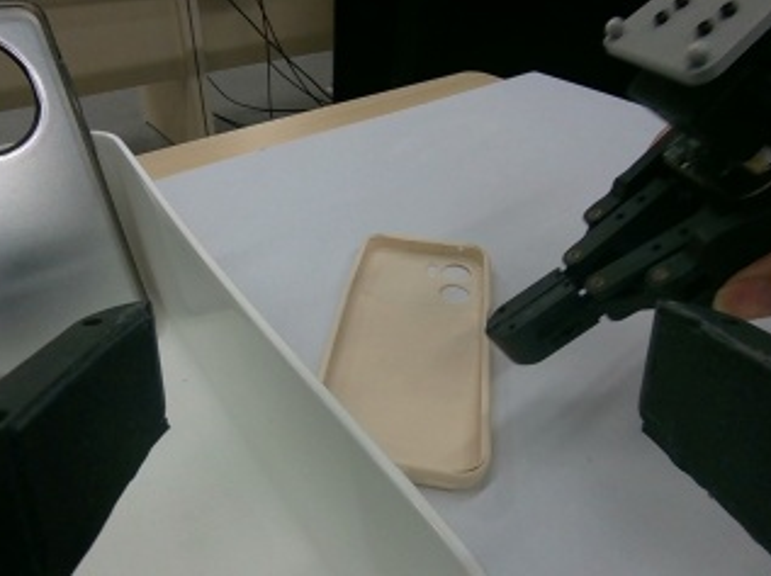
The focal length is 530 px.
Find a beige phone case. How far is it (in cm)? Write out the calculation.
Position in the image: (417, 346)
Edge pixels: (322, 363), (489, 361)
Size in the image = sqrt((489 - 322)^2 + (363 - 361)^2) = 167 px
Physical size: about 8.9 cm
Distance = focal length * physical size / size in the image = 530 * 8.9 / 167 = 28.2 cm
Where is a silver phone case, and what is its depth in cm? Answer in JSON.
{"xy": [3, 236], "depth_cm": 23.8}
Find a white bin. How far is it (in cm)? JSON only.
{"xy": [246, 394], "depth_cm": 20.2}
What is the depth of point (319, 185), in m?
0.424
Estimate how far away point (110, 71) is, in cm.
149.6
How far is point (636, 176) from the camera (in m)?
0.221
